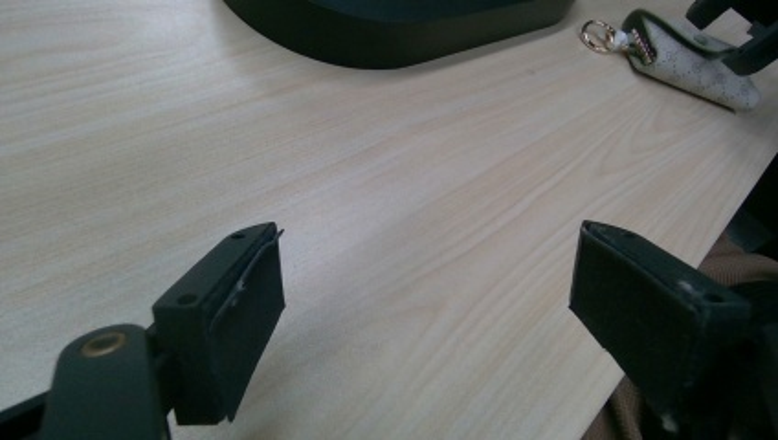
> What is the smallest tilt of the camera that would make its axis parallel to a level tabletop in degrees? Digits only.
56
